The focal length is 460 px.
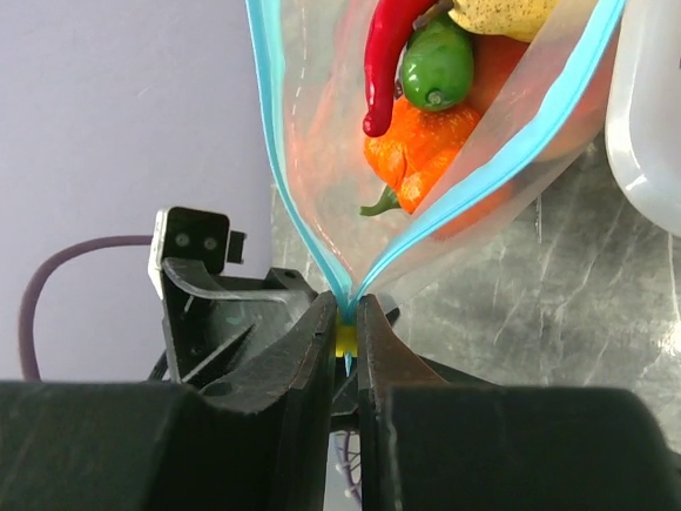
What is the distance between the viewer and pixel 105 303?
65.5cm

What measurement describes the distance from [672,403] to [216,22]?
0.75m

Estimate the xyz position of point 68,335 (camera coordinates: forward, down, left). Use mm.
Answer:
(638, 108, 366)

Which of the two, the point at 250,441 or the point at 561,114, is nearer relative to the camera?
the point at 250,441

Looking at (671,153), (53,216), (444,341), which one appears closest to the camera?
(671,153)

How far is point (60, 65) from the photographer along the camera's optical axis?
623 mm

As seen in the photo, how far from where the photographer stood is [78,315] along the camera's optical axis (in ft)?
2.10

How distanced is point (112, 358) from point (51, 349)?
0.246 feet

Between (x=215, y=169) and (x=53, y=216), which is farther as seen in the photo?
(x=215, y=169)

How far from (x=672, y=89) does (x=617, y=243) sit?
131 millimetres

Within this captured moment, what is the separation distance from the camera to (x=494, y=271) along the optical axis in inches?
13.08

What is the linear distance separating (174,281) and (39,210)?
19.40 inches

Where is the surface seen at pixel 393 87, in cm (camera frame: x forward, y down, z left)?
(18.4, -6.8, -2.2)

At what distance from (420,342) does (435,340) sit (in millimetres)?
20

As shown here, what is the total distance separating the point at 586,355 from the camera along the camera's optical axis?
0.27 metres

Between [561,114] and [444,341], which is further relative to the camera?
[444,341]

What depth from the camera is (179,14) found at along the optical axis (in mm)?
691

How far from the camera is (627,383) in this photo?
0.25m

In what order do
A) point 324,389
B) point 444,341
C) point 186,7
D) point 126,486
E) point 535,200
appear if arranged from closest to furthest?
point 126,486 < point 324,389 < point 535,200 < point 444,341 < point 186,7

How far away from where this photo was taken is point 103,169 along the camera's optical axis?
65.0 cm

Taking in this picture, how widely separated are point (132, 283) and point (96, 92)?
269mm

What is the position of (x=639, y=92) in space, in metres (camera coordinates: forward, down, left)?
(0.138, -0.051, -0.093)

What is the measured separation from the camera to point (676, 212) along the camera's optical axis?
12.9cm
